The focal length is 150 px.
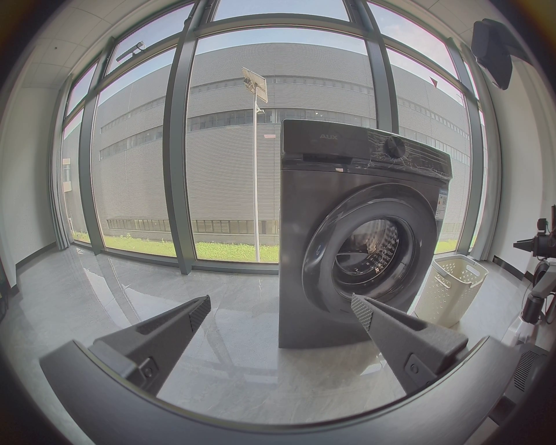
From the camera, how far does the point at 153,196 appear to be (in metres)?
1.012

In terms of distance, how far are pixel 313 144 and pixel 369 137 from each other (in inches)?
5.87

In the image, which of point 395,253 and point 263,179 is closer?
point 395,253

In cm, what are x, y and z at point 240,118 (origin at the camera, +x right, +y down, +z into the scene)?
(-24.3, -68.5, 86.1)

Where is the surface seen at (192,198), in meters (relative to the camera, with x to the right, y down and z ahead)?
(-0.624, -0.176, 1.017)

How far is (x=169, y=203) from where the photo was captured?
0.871m

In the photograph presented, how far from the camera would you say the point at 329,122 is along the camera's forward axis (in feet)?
0.994

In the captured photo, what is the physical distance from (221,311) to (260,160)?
0.946 meters

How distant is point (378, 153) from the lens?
305 millimetres

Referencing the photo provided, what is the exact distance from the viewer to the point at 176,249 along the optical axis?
3.155 ft

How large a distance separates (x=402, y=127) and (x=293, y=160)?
41.79 inches

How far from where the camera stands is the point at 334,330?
1.596 feet

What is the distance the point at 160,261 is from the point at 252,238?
2.932 feet

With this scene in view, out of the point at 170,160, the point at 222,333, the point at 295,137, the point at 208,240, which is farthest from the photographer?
the point at 208,240

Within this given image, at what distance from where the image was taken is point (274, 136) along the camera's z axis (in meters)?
0.892

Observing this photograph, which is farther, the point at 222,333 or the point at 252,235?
the point at 252,235

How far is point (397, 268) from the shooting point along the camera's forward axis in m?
0.433
